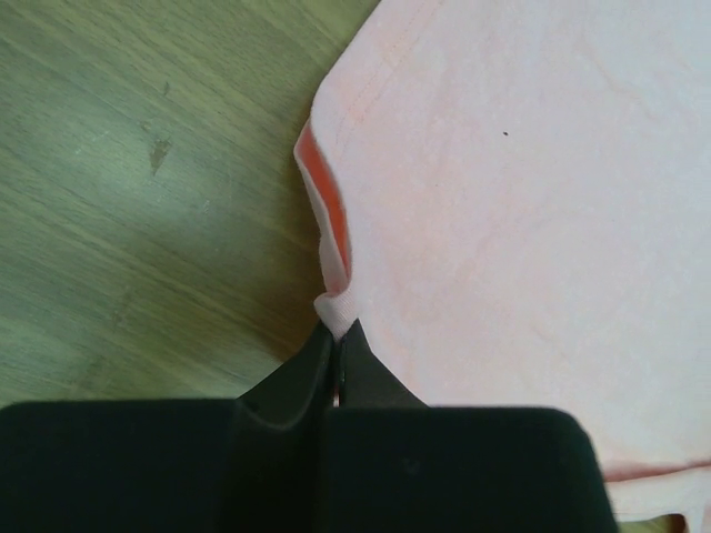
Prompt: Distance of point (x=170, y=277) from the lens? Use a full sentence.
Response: Point (x=170, y=277) has a depth from the camera of 173 millimeters.

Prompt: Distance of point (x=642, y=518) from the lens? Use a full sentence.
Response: Point (x=642, y=518) has a depth from the camera of 317 millimeters.

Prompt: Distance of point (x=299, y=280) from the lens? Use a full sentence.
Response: Point (x=299, y=280) has a depth from the camera of 197 millimeters.

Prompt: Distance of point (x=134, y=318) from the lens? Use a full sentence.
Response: Point (x=134, y=318) has a depth from the camera of 169 millimeters.

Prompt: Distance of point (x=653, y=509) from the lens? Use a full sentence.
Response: Point (x=653, y=509) has a depth from the camera of 321 millimeters.

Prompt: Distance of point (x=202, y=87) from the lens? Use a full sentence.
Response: Point (x=202, y=87) has a depth from the camera of 173 millimeters.

